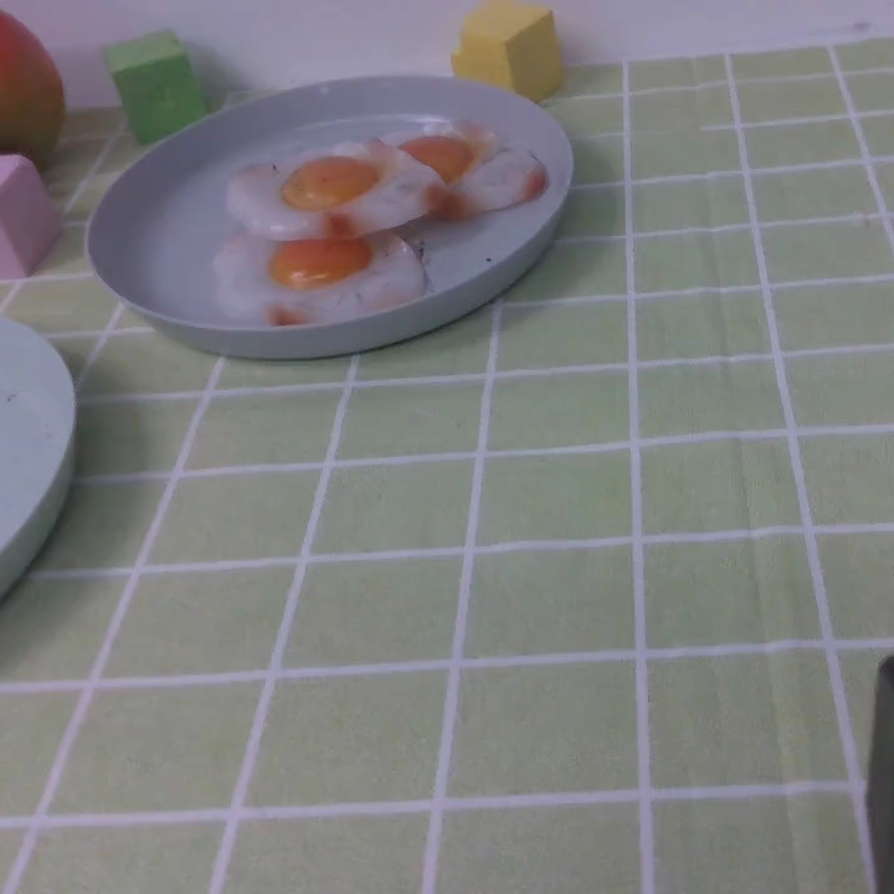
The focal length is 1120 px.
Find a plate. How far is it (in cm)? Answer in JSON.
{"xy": [163, 225], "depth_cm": 45.7}
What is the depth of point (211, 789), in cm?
27.1
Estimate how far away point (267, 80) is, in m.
0.557
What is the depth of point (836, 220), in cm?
42.4
